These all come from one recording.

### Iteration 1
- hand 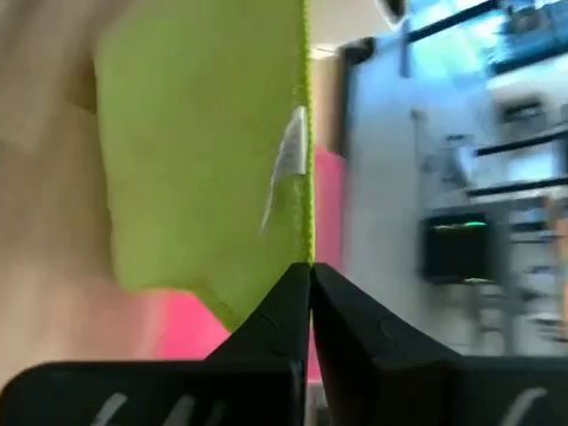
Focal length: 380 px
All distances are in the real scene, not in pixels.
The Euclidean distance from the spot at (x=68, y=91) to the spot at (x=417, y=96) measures 355 cm.

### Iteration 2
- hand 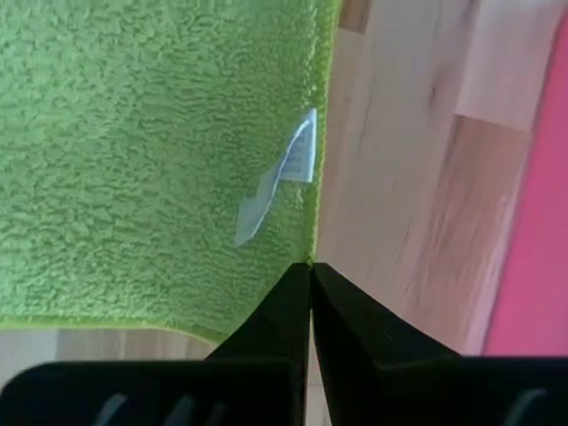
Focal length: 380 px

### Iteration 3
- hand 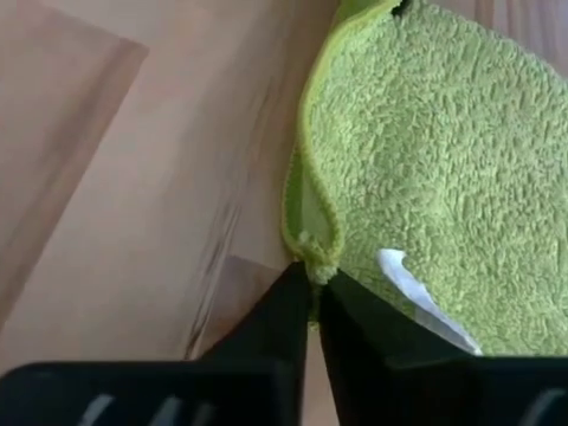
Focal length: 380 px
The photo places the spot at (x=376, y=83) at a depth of 13 cm.

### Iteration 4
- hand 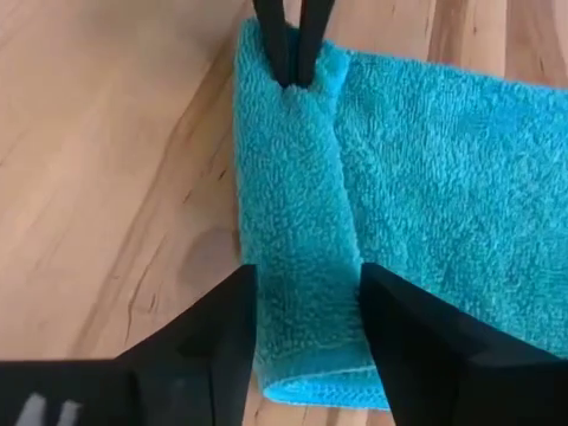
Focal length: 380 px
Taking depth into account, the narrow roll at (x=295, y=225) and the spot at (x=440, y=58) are 14 cm apart.
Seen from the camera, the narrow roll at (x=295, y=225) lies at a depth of 12 cm.
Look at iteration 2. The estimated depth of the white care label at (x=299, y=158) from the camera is 13 cm.
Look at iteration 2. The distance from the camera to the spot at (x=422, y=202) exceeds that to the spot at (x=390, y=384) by 10 cm.
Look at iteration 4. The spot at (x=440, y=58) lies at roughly 20 cm from the camera.
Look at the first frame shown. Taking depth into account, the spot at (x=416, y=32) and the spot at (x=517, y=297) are 242 cm apart.
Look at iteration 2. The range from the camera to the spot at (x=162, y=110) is 12 cm.
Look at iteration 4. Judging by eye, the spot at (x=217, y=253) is 13 cm from the camera.
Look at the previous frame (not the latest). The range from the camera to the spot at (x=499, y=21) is 17 cm.
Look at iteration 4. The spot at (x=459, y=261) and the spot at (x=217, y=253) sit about 9 cm from each other.
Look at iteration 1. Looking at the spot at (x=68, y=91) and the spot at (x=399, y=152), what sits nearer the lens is the spot at (x=68, y=91).
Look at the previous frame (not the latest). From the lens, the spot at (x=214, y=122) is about 11 cm away.
